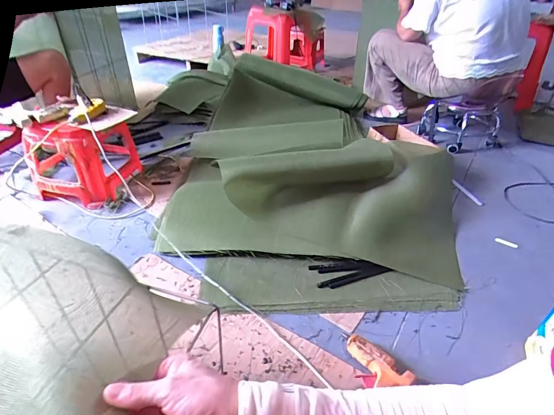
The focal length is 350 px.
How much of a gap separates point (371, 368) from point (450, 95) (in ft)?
4.36

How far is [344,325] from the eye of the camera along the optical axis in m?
0.88

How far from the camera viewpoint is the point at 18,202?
4.103 feet

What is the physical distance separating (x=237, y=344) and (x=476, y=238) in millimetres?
842

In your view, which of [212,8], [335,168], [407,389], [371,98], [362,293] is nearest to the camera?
[407,389]

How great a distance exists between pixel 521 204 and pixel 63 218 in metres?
1.65

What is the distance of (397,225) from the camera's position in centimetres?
114.9

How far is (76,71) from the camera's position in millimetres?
1871

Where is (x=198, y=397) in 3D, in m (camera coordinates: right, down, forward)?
(-0.064, 0.157, 0.289)

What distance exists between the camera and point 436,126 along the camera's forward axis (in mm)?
1753

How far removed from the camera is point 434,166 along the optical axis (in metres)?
1.35

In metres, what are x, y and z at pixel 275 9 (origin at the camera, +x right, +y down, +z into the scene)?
(-0.010, -1.068, 1.892)

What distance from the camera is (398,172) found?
127.7 cm

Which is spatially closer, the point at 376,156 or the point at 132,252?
the point at 132,252

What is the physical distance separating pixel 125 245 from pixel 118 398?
88.1 cm

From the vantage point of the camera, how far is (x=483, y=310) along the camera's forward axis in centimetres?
92.5

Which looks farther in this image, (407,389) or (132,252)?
(132,252)

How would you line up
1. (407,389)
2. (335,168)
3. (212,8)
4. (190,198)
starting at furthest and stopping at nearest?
(212,8)
(335,168)
(190,198)
(407,389)

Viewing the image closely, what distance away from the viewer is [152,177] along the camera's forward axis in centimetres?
137.0

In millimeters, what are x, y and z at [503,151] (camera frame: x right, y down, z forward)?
(1077, -268, 1662)

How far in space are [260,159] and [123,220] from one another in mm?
513

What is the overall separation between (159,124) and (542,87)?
2190 millimetres

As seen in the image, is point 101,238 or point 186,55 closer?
point 101,238
